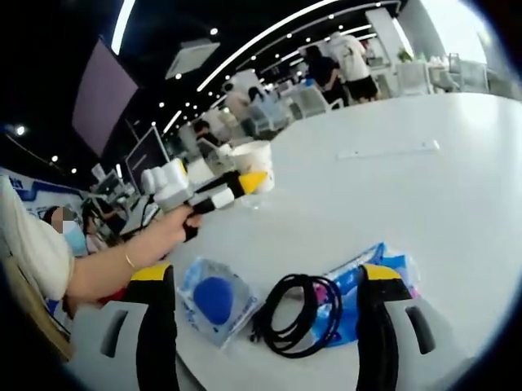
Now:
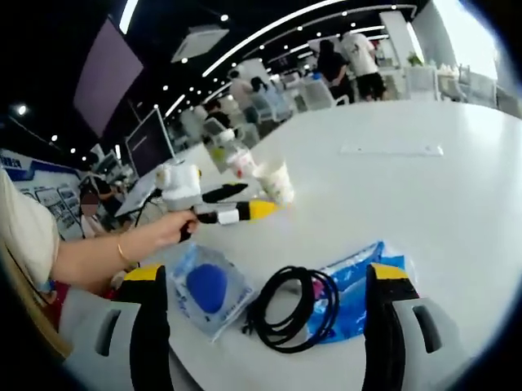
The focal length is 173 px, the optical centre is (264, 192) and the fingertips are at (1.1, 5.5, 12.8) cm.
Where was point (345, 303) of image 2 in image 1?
[348, 306]
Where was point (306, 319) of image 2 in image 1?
[311, 324]
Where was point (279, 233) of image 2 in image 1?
[280, 242]
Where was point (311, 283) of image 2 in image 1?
[314, 289]
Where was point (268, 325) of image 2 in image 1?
[274, 332]
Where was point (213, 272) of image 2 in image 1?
[219, 284]
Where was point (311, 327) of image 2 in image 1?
[317, 331]
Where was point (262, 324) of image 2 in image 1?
[268, 331]
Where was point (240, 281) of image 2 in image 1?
[245, 291]
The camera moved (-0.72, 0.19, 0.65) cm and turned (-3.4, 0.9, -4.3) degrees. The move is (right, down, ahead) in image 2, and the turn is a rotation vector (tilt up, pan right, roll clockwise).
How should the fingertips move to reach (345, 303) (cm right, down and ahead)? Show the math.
In image 1: (348, 306)
Lens distortion: too large to triangulate
Estimated depth ≈ 14.1 cm
Right of the camera ≈ 8.6 cm
Down from the camera ≈ 11.9 cm
Offset = (right, down, depth) − fingertips = (8.6, 11.9, 14.1) − (1.1, 5.5, 12.8) = (7.5, 6.4, 1.3) cm
Between the fingers? no
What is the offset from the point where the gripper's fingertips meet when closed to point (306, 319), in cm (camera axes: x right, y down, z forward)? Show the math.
In image 1: (311, 324)
Lens distortion: too large to triangulate
Estimated depth ≈ 12.7 cm
Right of the camera ≈ 4.0 cm
Down from the camera ≈ 12.0 cm
Offset = (right, down, depth) − fingertips = (4.0, 12.0, 12.7) − (1.1, 5.5, 12.8) = (2.9, 6.5, -0.1) cm
Between the fingers? no
